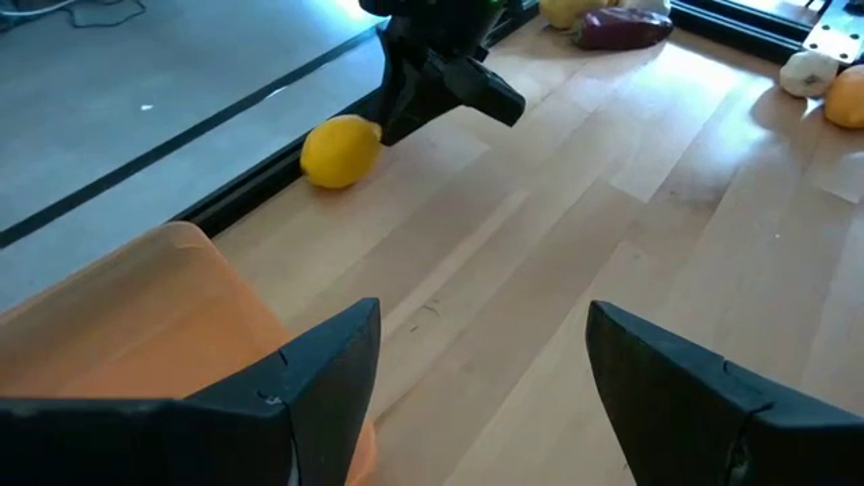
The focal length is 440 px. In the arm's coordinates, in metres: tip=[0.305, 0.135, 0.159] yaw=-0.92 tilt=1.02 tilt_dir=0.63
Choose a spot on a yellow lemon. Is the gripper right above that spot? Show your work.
Yellow lemon: pixel (340, 153)
Spot straight below the gripper: (441, 471)
Gap right in the image ≈ -0.081 m
Gap up in the image ≈ 0.222 m
Image right, in the arm's axes = (cos(yaw), sin(yaw)) = (cos(-0.92), sin(-0.92)) = (0.606, -0.796)
Image up, in the arm's axes = (-sin(yaw), cos(yaw)) = (0.796, 0.606)
Move = gap right × image right + gap up × image up = -0.081 × (0.606, -0.796) + 0.222 × (0.796, 0.606) = (0.128, 0.199) m
Goal = tip + move = (0.305, 0.135) + (0.128, 0.199) = (0.433, 0.334) m
Length of the move = √(0.128² + 0.199²) = 0.237 m
Lined up (within 0.02 m)? 0.237 ≥ 0.02, so no
